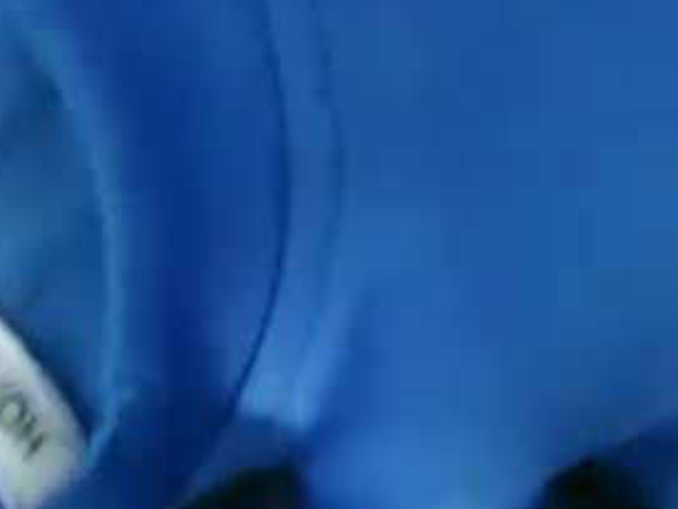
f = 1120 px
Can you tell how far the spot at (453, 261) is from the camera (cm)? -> 10.8 cm
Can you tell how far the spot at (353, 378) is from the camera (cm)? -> 11.3 cm
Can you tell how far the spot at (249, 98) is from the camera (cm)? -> 10.4 cm
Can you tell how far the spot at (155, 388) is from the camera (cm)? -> 11.1 cm
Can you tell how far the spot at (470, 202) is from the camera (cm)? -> 10.5 cm
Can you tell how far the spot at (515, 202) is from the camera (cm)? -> 10.5 cm
